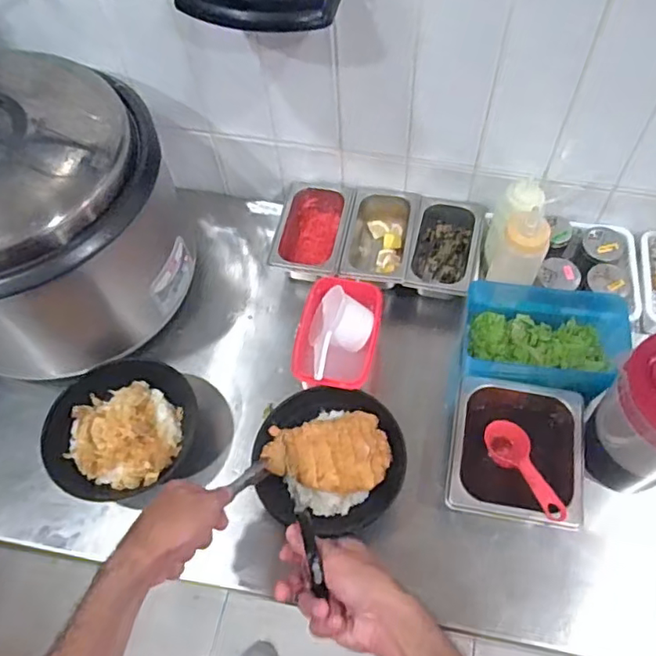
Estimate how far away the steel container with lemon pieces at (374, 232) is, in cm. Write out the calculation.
Endpoints: (388, 190), (370, 281)
Real span ≈ 14.6 cm
Span in pixels = sqrt((388 - 370)^2 + (281 - 190)^2) = 93 px
Focal length ≈ 570 px
Distance = focal length * real span / span in pixels = 570 * 14.6 / 93 = 89.5 cm
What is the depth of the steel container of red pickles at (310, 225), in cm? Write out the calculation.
Endpoints: (321, 183), (300, 279)
Real span ≈ 15.4 cm
Span in pixels = sqrt((321 - 300)^2 + (279 - 183)^2) = 98 px
Distance = focal length * real span / span in pixels = 570 * 15.4 / 98 = 89.6 cm
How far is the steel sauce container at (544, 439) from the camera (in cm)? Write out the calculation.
Endpoints: (517, 382), (517, 520)
Real span ≈ 17.6 cm
Span in pixels = 520 - 382 = 138 px
Distance = focal length * real span / span in pixels = 570 * 17.6 / 138 = 72.7 cm
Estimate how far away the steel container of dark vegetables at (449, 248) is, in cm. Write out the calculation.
Endpoints: (455, 201), (435, 298)
Real span ≈ 15.5 cm
Span in pixels = sqrt((455 - 435)^2 + (298 - 201)^2) = 99 px
Distance = focal length * real span / span in pixels = 570 * 15.5 / 99 = 89.2 cm
